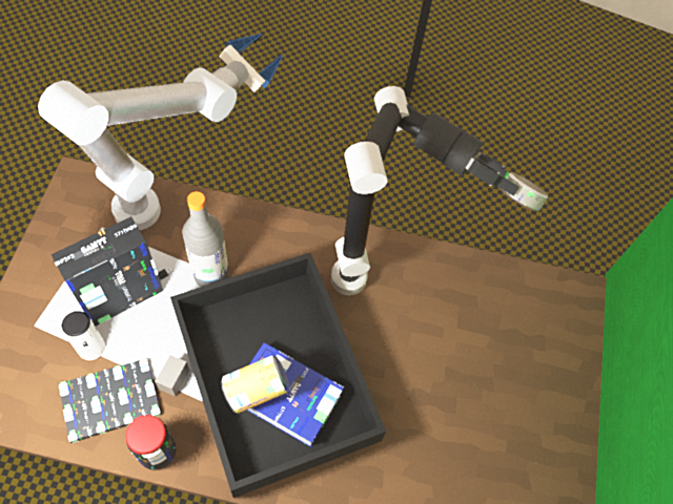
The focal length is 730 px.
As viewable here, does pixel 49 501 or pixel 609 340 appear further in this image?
pixel 49 501

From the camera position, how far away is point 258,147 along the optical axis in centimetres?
285.1

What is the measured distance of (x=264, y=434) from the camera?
1407 millimetres

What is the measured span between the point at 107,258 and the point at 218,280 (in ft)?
0.863

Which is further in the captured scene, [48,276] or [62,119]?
[48,276]

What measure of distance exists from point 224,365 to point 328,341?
21.7 cm

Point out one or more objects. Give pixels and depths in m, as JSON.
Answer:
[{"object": "can", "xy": [527, 192], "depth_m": 1.314}, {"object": "jar", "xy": [150, 442], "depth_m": 1.261}, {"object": "book", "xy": [108, 399], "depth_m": 1.407}, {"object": "box", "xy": [109, 271], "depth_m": 1.357}]

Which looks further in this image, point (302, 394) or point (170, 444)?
point (302, 394)

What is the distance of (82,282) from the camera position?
133.5 centimetres

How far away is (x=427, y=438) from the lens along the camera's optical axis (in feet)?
4.680

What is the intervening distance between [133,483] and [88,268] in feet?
3.790

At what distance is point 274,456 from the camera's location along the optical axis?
4.556 feet

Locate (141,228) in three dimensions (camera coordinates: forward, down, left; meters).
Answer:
(1.595, -0.052, 0.427)

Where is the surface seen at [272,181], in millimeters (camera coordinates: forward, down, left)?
(2782, -271, 243)

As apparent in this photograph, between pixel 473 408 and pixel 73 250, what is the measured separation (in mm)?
829

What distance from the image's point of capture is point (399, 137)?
2.917 metres

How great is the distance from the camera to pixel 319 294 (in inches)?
59.33

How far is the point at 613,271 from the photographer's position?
1.582 meters
